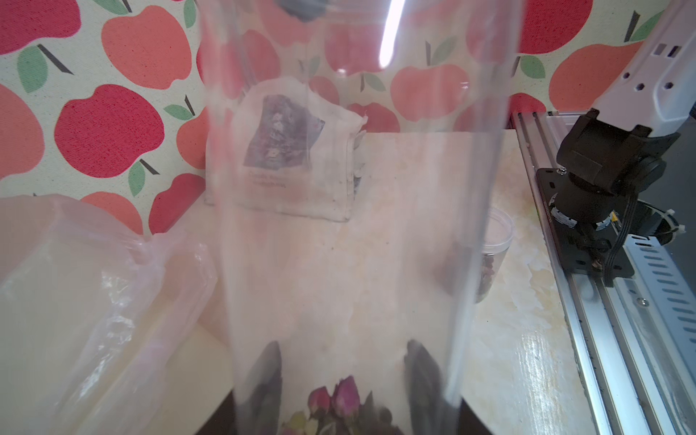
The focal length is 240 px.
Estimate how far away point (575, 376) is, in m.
0.26
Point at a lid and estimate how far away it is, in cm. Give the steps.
Pixel: (498, 225)
Opposite edges: (496, 253), (503, 211)
Size in pixels = √((503 - 496)² + (253 - 211)²) = 43 px
Physical size ≈ 4.5 cm
Distance from the camera = focal length × physical size / size in pixels = 240 × 4.5 / 43 = 25.1 cm
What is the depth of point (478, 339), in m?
0.29
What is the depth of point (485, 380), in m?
0.27
